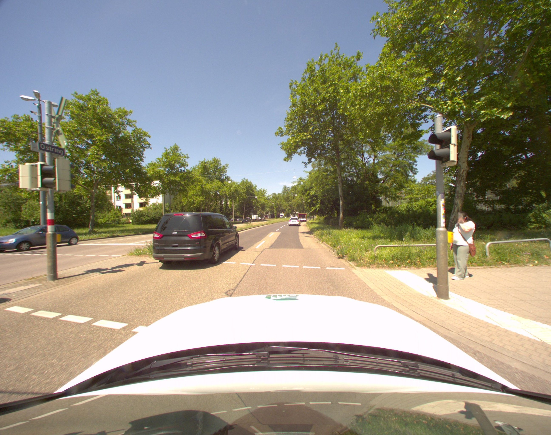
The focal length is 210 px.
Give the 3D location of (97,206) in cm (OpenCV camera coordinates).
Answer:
(-3106, -171, 3526)

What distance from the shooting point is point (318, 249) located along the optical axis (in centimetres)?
925

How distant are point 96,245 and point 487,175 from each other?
2464cm

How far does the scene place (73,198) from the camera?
109 feet

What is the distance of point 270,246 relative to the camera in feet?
33.5

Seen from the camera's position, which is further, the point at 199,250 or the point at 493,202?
the point at 493,202

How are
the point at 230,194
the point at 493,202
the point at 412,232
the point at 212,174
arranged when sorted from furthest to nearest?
the point at 212,174 > the point at 230,194 > the point at 493,202 > the point at 412,232

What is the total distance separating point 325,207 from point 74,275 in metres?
27.5

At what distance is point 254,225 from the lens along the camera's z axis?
2828 centimetres

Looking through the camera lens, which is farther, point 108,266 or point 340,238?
point 340,238

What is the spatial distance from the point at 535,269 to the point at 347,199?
17.2 m

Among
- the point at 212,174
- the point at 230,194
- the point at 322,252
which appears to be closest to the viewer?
the point at 322,252

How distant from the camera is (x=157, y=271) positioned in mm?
5512

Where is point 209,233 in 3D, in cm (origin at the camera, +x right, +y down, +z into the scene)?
(-216, 54, 640)

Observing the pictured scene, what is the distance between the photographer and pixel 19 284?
465 cm

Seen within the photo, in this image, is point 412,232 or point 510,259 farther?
point 412,232

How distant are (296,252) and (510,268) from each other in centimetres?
584

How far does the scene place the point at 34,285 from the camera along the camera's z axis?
450cm

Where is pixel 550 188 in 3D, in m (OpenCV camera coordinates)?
(14.81, -1.48, 11.25)

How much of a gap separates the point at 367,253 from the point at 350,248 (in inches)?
46.6

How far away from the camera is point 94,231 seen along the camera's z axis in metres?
22.9

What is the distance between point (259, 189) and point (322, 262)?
74652 millimetres

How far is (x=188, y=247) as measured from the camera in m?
5.23
